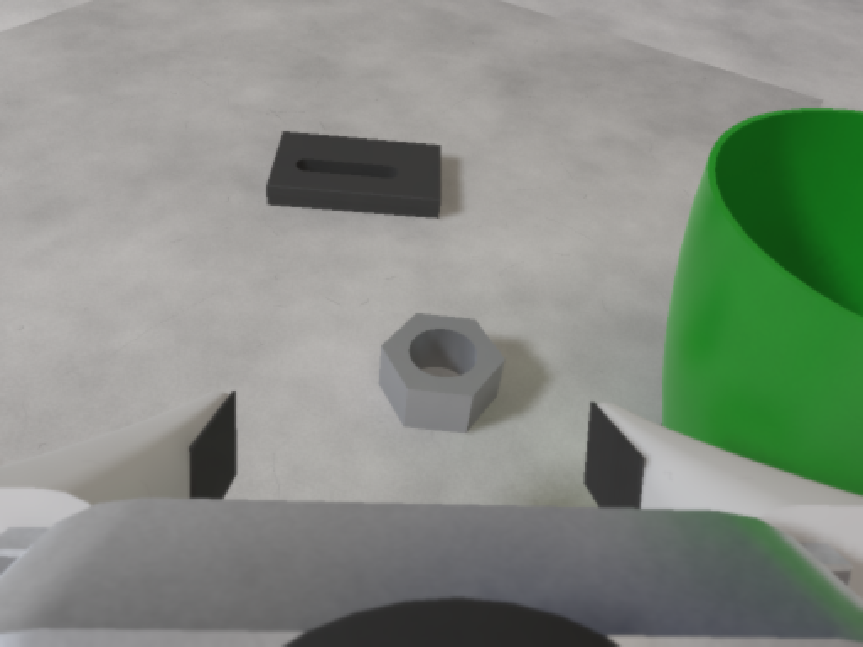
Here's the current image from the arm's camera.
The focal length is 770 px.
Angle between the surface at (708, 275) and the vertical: 4°
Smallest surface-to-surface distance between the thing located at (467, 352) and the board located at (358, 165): 8 centimetres
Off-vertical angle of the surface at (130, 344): 90°
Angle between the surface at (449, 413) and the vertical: 0°
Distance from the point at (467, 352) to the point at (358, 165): 12 centimetres
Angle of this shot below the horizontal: 43°
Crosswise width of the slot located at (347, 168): 1 centimetre
